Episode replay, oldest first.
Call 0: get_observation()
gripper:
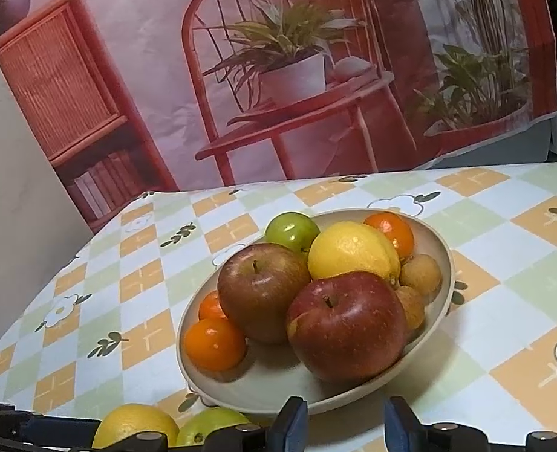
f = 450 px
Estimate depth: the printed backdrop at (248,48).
Approximately 87.2 cm.
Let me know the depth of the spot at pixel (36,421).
Approximately 22.4 cm.
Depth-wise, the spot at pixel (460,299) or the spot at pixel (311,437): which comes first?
The spot at pixel (311,437).
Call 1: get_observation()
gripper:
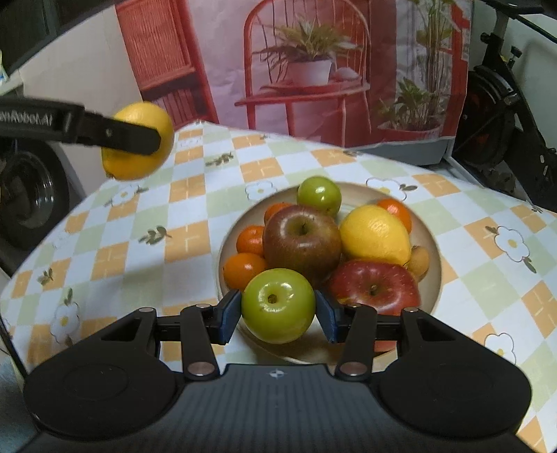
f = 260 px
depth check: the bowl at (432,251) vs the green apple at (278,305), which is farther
The bowl.
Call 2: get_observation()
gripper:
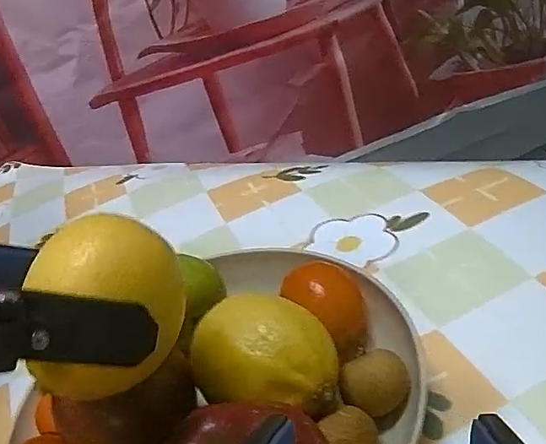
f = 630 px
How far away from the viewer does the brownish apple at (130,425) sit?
Approximately 22.2 cm.
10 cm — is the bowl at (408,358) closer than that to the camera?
Nope.
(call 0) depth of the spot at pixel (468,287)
Approximately 28.1 cm.
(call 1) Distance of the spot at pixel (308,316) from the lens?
Approximately 12.4 cm.
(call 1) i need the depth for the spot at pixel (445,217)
Approximately 25.9 cm.
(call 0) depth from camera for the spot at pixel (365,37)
Approximately 91.7 cm.
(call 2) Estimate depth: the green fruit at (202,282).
Approximately 30.0 cm.
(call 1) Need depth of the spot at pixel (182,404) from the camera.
Approximately 4.2 cm.
